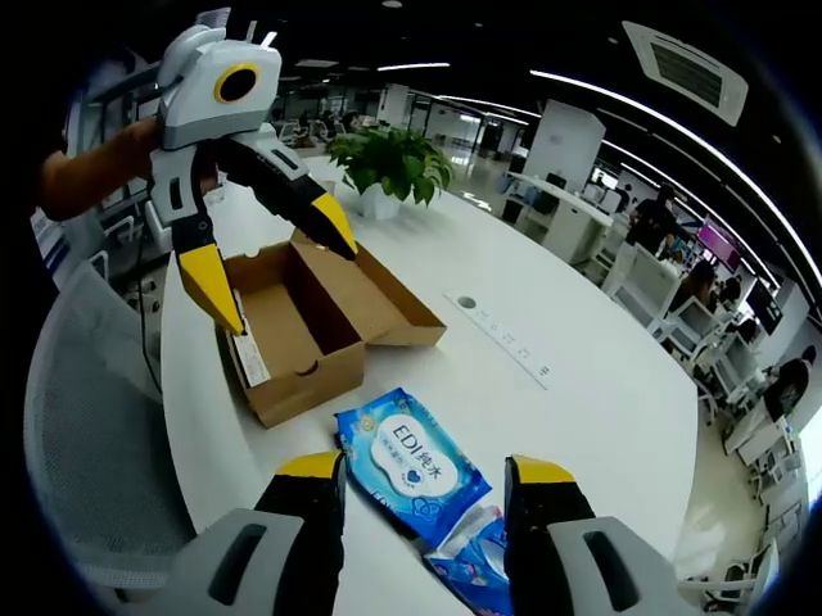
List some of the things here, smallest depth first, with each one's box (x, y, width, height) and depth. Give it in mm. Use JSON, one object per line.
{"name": "blue wet wipe pack", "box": [337, 388, 154, 159], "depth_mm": 282}
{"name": "open cardboard box", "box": [225, 232, 221, 195], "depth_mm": 427}
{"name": "green potted plant", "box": [328, 127, 125, 92], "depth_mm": 632}
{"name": "white office chair", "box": [609, 245, 70, 87], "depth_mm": 1432}
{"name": "white office chair", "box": [588, 223, 40, 59], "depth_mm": 2402}
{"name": "white office chair", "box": [308, 119, 21, 22], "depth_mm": 4607}

